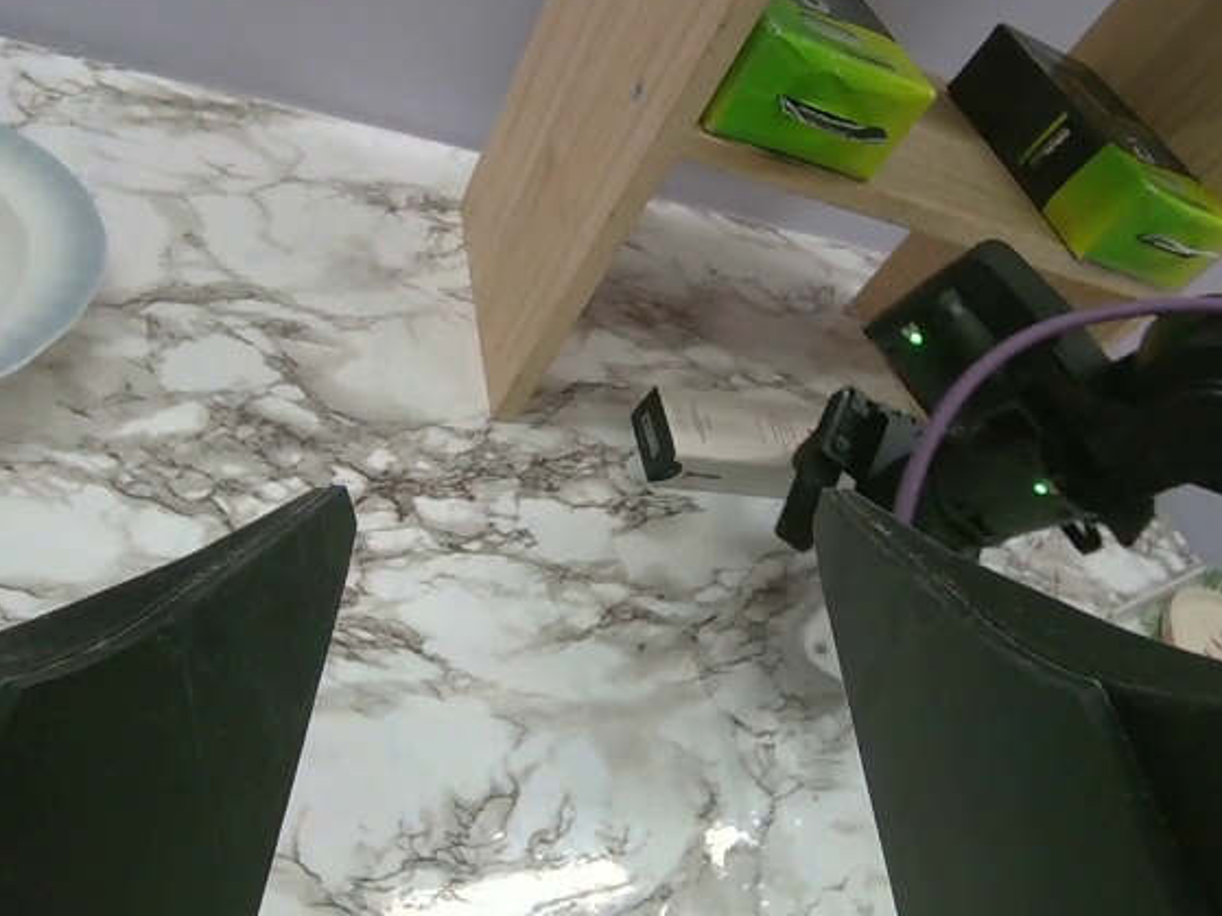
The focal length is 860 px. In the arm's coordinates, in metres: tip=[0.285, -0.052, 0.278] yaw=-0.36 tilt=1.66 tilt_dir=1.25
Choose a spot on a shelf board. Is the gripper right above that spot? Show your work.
Shelf board: at (945, 189)
Where the gripper would land: (297, 906)
Offset right in the picture ≈ 0.228 m
Offset up in the picture ≈ 0.328 m
Picture right, in the arm's axes = (cos(yaw), sin(yaw)) = (cos(-0.36), sin(-0.36)) = (0.936, -0.352)
Picture up, in the arm's axes = (-sin(yaw), cos(yaw)) = (0.352, 0.936)
Move = offset right × picture right + offset up × picture up = 0.228 × (0.936, -0.352) + 0.328 × (0.352, 0.936) = (0.329, 0.227) m
Target = tip + move = (0.285, -0.052) + (0.329, 0.227) = (0.614, 0.175) m
Length of the move = √(0.329² + 0.227²) = 0.400 m
Lined up (within 0.02 m)? 0.400 ≥ 0.02, so no
